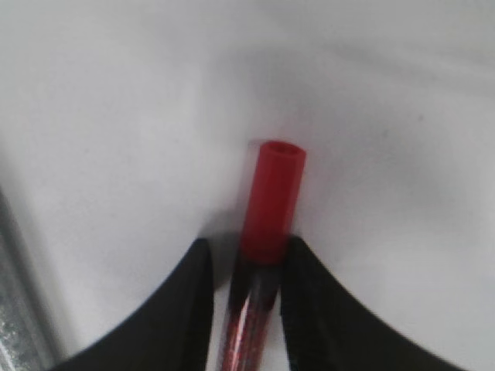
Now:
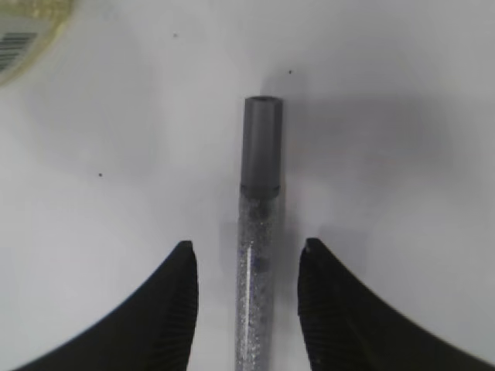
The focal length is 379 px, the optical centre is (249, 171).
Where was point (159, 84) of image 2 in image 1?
out of view
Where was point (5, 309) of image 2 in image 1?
out of view
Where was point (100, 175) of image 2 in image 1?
out of view
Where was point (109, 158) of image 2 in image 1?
out of view
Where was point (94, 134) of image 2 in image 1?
out of view
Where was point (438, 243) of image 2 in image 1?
[190, 231]
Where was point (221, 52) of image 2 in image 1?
out of view
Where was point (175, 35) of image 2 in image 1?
out of view
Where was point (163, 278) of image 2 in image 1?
on the gripper
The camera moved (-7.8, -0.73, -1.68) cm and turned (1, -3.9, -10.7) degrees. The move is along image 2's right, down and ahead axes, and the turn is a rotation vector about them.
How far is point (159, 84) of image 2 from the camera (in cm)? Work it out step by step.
Same point in image 1: out of view, so can't triangulate
Estimated depth: about 13.0 cm
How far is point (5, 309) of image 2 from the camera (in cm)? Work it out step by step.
Same point in image 1: out of view, so can't triangulate
Estimated depth: about 17.3 cm
